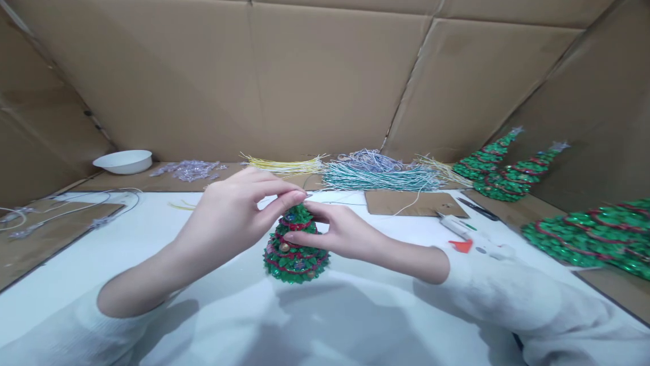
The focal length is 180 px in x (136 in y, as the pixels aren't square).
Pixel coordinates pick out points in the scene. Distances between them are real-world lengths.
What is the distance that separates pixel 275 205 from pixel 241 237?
4.1cm

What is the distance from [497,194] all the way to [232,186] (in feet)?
1.980

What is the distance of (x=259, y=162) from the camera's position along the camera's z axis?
521 millimetres

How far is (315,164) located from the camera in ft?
1.785

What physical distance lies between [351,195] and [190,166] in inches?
18.61

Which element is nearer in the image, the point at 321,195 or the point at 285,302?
the point at 285,302

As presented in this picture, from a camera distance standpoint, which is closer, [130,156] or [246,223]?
[246,223]

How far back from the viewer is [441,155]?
63.3cm

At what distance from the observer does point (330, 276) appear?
10.87 inches

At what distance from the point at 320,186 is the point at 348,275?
0.844ft

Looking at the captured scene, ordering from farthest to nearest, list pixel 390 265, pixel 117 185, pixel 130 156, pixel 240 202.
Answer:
1. pixel 130 156
2. pixel 117 185
3. pixel 390 265
4. pixel 240 202

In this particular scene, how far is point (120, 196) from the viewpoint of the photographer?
0.381 metres

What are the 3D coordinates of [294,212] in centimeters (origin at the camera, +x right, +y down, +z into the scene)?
(-3.4, 4.2, 19.2)

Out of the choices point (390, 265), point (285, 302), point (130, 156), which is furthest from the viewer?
point (130, 156)

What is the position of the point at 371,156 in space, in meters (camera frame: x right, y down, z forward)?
(0.134, -0.101, 0.524)

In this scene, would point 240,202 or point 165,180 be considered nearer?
point 240,202

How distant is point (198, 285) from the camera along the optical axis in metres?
0.249

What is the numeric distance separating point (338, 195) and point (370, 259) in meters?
0.271

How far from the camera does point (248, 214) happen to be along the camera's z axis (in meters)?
0.130

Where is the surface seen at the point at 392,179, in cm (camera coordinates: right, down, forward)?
(17.6, -1.3, 48.1)

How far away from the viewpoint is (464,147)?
0.619 meters

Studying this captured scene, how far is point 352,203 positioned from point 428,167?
317 millimetres

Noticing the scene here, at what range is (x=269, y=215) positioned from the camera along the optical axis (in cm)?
14.7
